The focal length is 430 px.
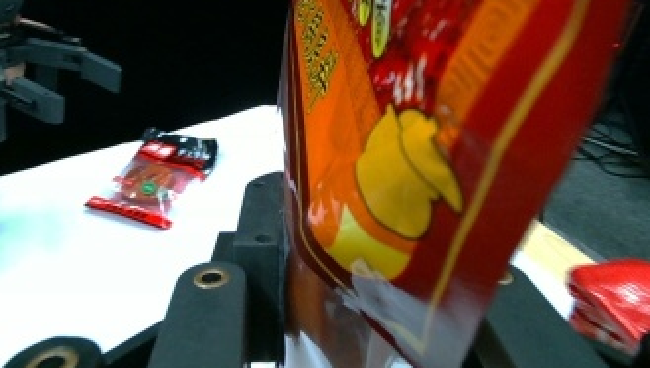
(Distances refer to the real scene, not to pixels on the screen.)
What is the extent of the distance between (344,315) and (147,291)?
385mm

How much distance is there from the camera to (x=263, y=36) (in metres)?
1.360

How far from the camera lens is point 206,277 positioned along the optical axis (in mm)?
74

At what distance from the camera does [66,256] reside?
42.9cm

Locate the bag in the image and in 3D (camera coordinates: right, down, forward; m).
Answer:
(427, 137), at (0.011, -0.005, 0.048)

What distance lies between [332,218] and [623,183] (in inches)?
73.47

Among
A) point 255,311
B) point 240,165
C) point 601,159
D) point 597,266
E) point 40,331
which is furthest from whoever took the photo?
point 601,159

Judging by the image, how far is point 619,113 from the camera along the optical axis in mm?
1907

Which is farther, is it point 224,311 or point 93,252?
point 93,252

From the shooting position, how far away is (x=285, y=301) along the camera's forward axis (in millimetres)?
84

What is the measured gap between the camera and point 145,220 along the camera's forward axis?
464mm

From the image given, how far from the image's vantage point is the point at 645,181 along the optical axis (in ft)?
5.296

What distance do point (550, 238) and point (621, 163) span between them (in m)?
1.489

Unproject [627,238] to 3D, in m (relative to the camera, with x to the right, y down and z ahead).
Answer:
(0.930, 0.167, 1.398)

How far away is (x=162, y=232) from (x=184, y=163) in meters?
0.109

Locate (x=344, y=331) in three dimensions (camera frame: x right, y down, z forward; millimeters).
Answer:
(3, 23, 69)

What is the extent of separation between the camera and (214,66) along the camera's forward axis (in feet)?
4.269

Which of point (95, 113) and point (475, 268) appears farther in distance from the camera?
point (95, 113)
